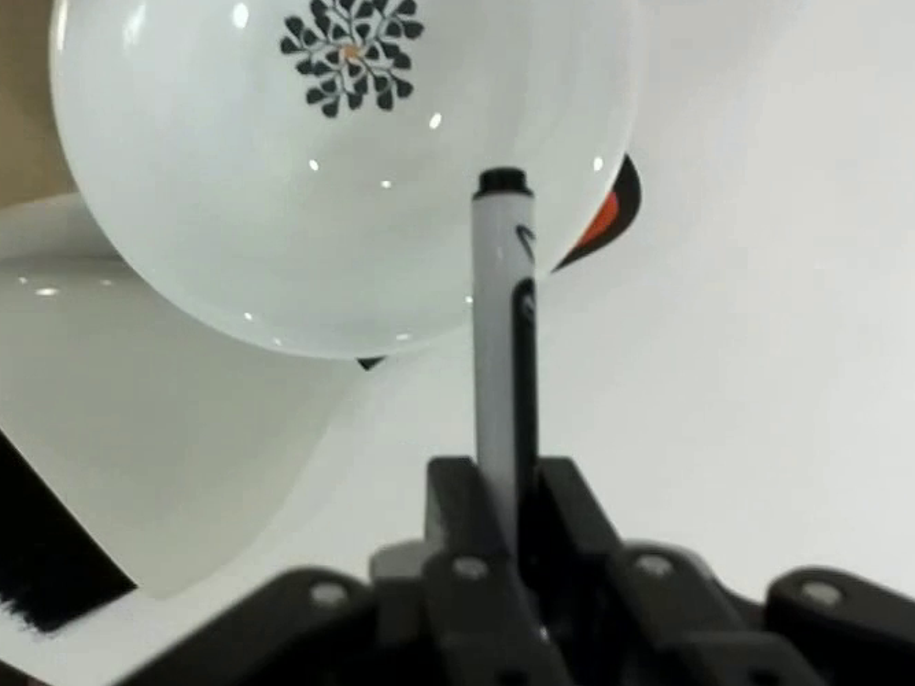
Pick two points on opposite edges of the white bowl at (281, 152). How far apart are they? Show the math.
Actual size ≈ 13.9 cm
Edges: (62, 137), (626, 137)
Size in pixels = 626 − 62 = 564 px
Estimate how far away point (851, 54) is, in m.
0.30
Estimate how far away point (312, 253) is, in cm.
29.7
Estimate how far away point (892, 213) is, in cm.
32.7
